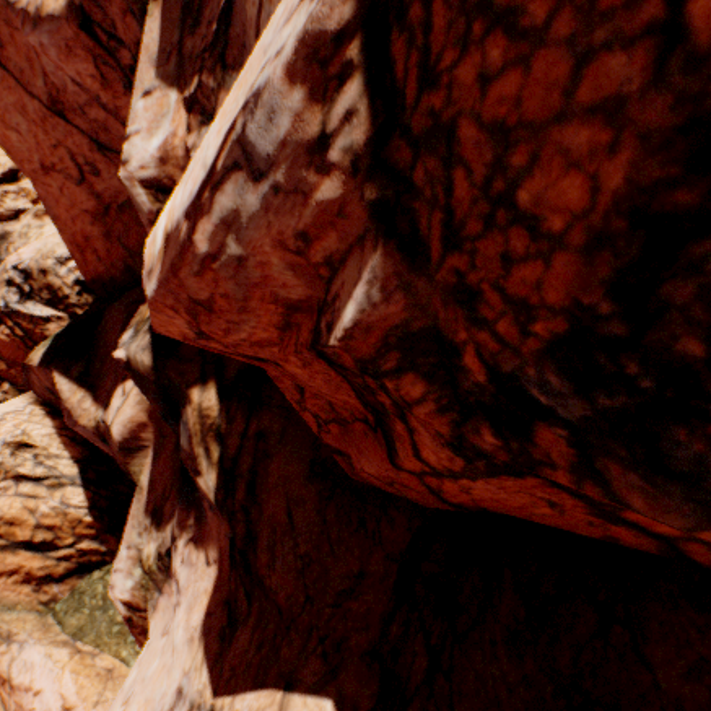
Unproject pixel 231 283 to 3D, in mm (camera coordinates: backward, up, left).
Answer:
(-7193, 924, 1626)

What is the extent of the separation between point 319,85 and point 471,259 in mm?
2549

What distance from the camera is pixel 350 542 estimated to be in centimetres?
1032

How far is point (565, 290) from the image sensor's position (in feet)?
12.5

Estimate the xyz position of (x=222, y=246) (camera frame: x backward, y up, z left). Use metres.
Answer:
(-6.85, 1.34, 1.66)

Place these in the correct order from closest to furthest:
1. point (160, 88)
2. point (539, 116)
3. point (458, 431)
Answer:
point (539, 116) < point (458, 431) < point (160, 88)

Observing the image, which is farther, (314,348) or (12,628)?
(12,628)

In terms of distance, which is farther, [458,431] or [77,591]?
[77,591]

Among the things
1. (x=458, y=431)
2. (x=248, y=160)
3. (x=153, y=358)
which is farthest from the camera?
(x=153, y=358)

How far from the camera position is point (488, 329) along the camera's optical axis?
473 centimetres

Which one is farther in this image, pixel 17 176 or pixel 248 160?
pixel 17 176

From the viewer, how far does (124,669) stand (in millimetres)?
24848

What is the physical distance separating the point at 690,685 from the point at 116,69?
820 inches

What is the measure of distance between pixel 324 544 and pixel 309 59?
869 centimetres

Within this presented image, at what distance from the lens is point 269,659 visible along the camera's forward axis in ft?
34.1

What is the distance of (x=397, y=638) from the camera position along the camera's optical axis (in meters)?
8.47

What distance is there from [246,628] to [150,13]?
14.8 m

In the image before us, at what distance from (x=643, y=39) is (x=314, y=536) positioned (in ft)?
33.7

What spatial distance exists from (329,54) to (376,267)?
215 centimetres

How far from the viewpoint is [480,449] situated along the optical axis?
5.49m

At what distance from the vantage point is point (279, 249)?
6380mm

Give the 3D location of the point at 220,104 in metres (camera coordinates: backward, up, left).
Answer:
(-11.67, 5.21, 2.79)

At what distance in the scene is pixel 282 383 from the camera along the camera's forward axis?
10.7 meters
